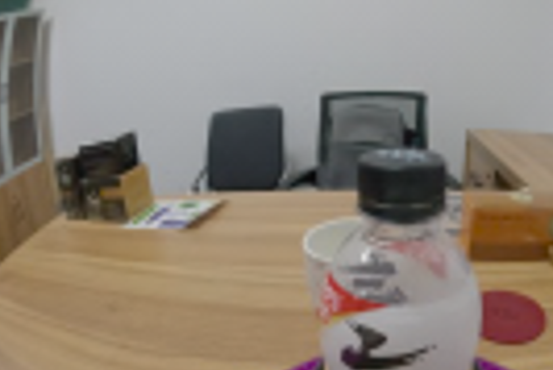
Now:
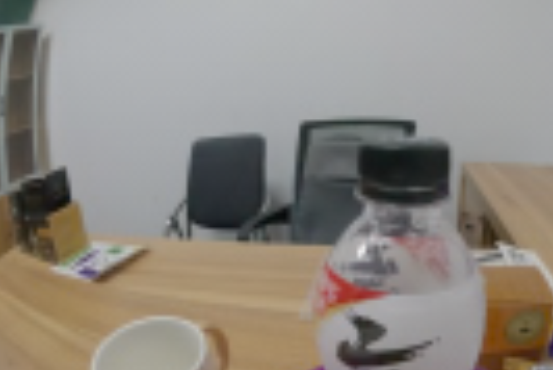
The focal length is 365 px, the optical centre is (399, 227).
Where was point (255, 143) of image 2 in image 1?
[275, 113]
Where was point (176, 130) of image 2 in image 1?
[190, 104]
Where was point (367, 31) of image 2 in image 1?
[376, 10]
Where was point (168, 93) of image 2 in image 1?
[181, 69]
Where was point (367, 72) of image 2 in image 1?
[376, 48]
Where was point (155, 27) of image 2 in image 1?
[166, 6]
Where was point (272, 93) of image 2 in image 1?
[286, 67]
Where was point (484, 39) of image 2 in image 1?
[482, 20]
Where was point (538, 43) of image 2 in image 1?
[531, 24]
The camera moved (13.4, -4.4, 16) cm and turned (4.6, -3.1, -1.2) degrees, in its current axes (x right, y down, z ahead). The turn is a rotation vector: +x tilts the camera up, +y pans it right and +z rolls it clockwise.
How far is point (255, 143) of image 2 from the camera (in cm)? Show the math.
Same point in image 1: (275, 113)
Lens distortion: too large to triangulate
Depth ≈ 136.2 cm
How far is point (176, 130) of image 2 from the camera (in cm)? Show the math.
Same point in image 1: (190, 104)
Lens distortion: too large to triangulate
Depth ≈ 156.1 cm
